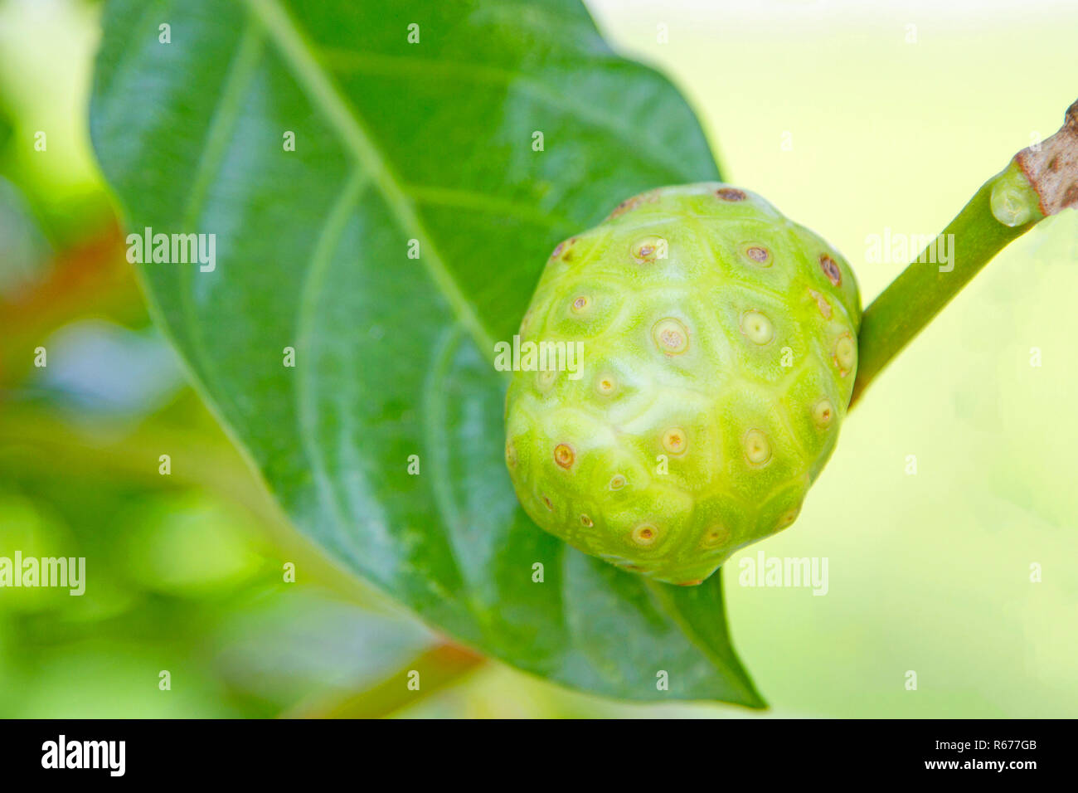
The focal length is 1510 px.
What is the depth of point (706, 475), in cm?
21.2
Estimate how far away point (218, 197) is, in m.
0.267
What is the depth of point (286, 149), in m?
0.275
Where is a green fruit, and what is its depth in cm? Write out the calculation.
Location: (680, 380)
Edges: (596, 555), (768, 205)
Apparent size = sqrt((768 - 596)^2 + (555 - 205)^2) = 390 px
Real size: about 5.6 cm
Distance = focal length * real size / apparent size = 1510 * 5.6 / 390 = 21.7 cm
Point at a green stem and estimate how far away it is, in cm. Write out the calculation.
Location: (944, 276)
Edges: (851, 406), (1025, 182)
Apparent size = sqrt((1025 - 851)^2 + (406 - 182)^2) = 284 px
Real size: about 3.9 cm
Distance = focal length * real size / apparent size = 1510 * 3.9 / 284 = 20.7 cm
